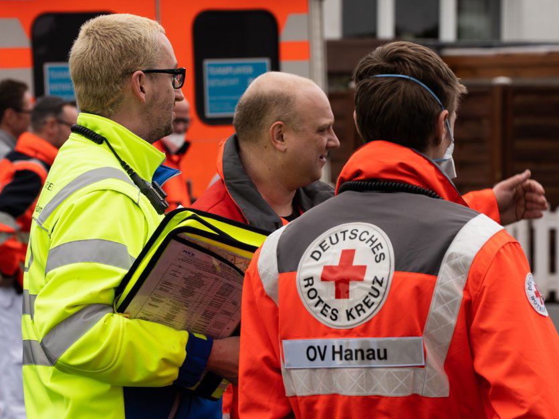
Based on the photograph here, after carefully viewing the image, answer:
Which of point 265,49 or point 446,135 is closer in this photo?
point 446,135

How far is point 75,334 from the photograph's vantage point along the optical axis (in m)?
5.94

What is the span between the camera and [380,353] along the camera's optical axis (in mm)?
5319

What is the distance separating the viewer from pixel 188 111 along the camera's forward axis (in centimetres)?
1425

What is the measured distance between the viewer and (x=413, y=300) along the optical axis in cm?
524

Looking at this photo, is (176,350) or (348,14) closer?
(176,350)

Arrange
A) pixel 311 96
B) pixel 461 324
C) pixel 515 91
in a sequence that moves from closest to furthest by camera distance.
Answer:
pixel 461 324 → pixel 311 96 → pixel 515 91

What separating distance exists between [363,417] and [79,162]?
4.22 feet

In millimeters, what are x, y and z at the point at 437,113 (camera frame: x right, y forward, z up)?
(341, 5663, 208)

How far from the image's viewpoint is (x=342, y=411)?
17.8 feet

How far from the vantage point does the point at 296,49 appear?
16.2 metres

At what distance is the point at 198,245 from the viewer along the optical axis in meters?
6.05

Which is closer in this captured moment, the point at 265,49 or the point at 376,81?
the point at 376,81

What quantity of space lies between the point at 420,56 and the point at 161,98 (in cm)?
102

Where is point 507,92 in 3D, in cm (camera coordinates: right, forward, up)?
(223, 2567, 115)

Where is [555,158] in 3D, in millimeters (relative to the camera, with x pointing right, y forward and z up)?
(2703, 25695, 505)

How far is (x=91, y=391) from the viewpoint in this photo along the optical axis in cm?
612

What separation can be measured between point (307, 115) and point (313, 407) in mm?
2243

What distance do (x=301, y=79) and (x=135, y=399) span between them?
1.91 metres

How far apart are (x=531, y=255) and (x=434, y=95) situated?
1981 centimetres

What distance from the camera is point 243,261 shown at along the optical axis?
6254 millimetres

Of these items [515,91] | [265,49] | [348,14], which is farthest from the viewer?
[348,14]

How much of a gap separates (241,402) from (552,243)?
20.0m
